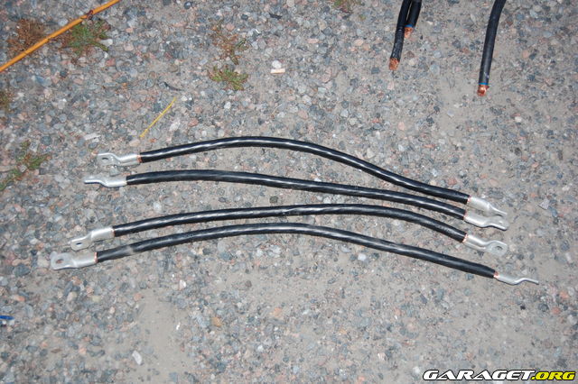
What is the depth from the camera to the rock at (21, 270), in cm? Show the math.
Opposite edges: (13, 270), (30, 270)
Physical size parallel to the image plane ≈ 2.5 cm
Size in the image = 30 − 13 = 17 px
Focal length ≈ 740 px
Distance = focal length × physical size / size in the image = 740 × 2.5 / 17 = 108.8 cm
